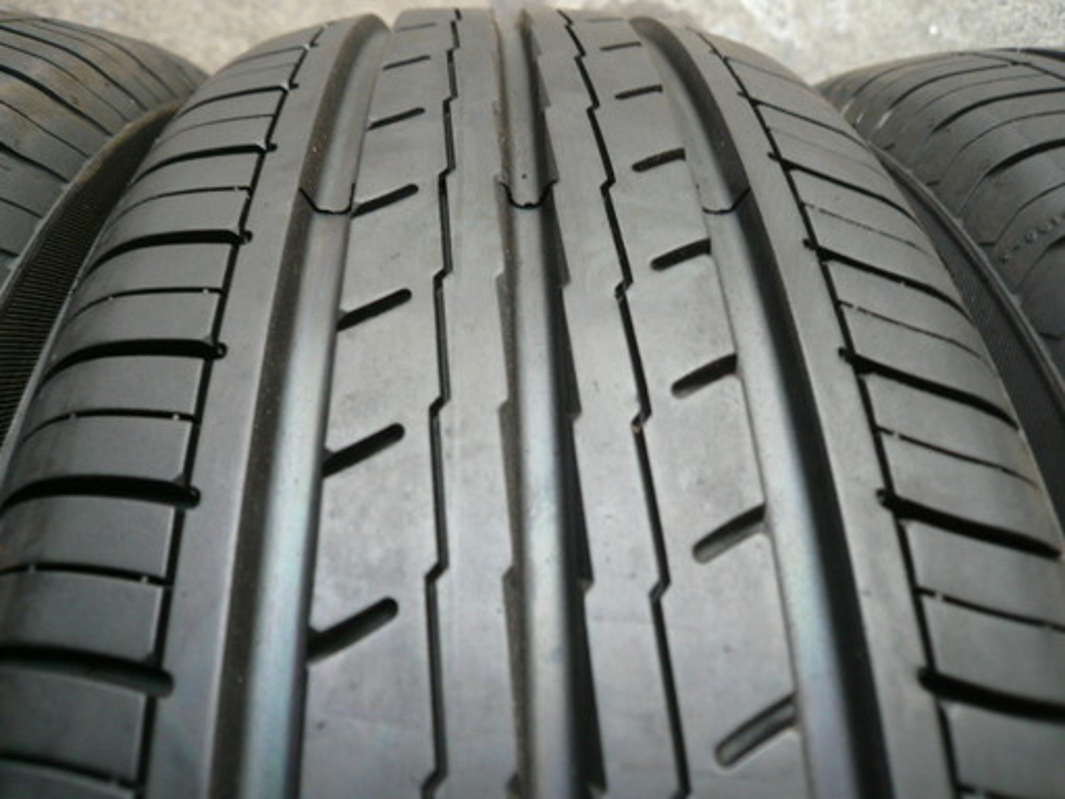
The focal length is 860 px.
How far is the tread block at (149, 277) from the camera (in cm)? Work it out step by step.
Edge pixels: (78, 287), (228, 261)
Real size: about 2.7 cm
Size in pixels = sqrt((228 - 78)^2 + (287 - 261)^2) = 152 px
Depth = focal length * real size / size in pixels = 860 * 2.7 / 152 = 15.3 cm
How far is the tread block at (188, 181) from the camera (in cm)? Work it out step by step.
Edge pixels: (126, 193), (256, 168)
Real size: about 2.6 cm
Size in pixels = sqrt((256 - 126)^2 + (193 - 168)^2) = 132 px
Depth = focal length * real size / size in pixels = 860 * 2.6 / 132 = 16.9 cm
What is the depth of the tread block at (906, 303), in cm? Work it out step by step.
Edge pixels: (829, 276), (978, 333)
Real size: about 2.9 cm
Size in pixels = sqrt((978 - 829)^2 + (333 - 276)^2) = 160 px
Depth = focal length * real size / size in pixels = 860 * 2.9 / 160 = 15.6 cm
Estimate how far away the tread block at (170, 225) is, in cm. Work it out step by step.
Edge pixels: (104, 233), (245, 210)
Real size: about 2.7 cm
Size in pixels = sqrt((245 - 104)^2 + (233 - 210)^2) = 143 px
Depth = focal length * real size / size in pixels = 860 * 2.7 / 143 = 16.2 cm
